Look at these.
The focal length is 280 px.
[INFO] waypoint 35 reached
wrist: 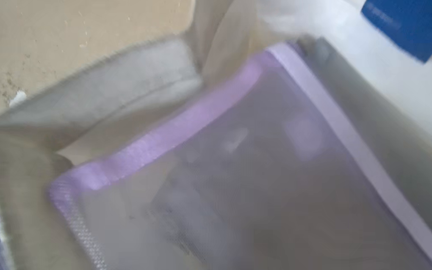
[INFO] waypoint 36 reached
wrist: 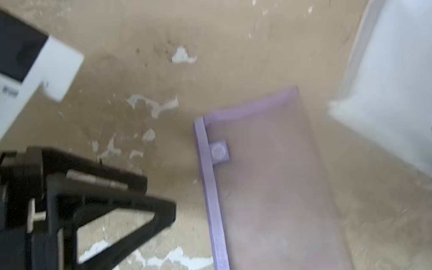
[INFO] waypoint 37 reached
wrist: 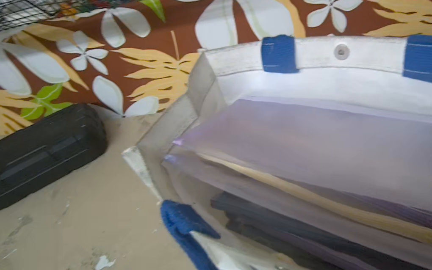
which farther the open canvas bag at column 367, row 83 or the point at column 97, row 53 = point at column 97, row 53
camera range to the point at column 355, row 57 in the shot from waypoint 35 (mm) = 147
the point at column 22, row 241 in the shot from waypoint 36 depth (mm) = 157
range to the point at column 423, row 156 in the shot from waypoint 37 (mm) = 193
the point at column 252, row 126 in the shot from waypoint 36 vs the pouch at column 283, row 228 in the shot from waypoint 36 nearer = pouch at column 283, row 228 in the shot from waypoint 36
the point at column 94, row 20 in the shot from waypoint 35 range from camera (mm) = 380
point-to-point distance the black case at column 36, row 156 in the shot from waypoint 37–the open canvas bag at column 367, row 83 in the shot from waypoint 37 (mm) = 600
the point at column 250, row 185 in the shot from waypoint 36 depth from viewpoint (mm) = 279
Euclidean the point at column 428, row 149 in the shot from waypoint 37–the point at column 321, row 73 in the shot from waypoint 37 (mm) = 125
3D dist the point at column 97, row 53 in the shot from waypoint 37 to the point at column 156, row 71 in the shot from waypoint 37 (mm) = 120
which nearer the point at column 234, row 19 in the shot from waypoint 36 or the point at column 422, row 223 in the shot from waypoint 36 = point at column 422, row 223 in the shot from waypoint 36
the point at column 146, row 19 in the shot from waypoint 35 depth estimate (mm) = 374
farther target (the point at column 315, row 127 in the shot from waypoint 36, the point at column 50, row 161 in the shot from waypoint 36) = point at column 315, row 127 in the shot from waypoint 36
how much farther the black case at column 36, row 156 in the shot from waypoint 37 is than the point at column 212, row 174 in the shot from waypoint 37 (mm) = 363
